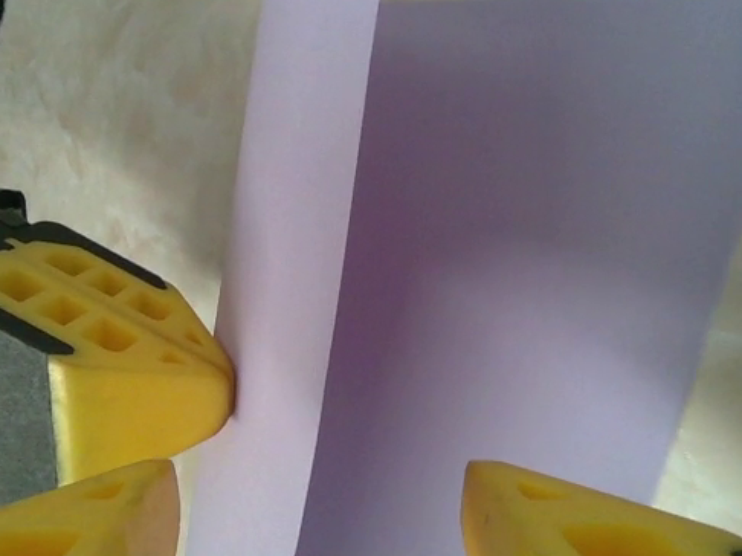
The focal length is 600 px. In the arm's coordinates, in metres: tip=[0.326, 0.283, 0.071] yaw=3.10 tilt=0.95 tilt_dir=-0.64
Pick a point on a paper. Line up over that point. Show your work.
Paper: at (553, 177)
Going straight down, the gripper lands at: (523, 427)
Error right in the image ≈ 0.009 m
Error up in the image ≈ 0.053 m
Image right, in the arm's axes = (cos(yaw), sin(yaw)) = (cos(3.10), sin(3.10)) = (-0.999, 0.042)
Image up, in the arm's axes = (-sin(yaw), cos(yaw)) = (-0.042, -0.999)
Move = error right × image right + error up × image up = 0.009 × (-0.999, 0.042) + 0.053 × (-0.042, -0.999) = (-0.011, -0.053) m
New position = tip + move = (0.326, 0.283) + (-0.011, -0.053) = (0.315, 0.230) m
Distance to move = √((-0.011)² + (-0.053)²) = 0.054 m
Lined up before moving (within 0.02 m)? 0.054 ≥ 0.02, so no
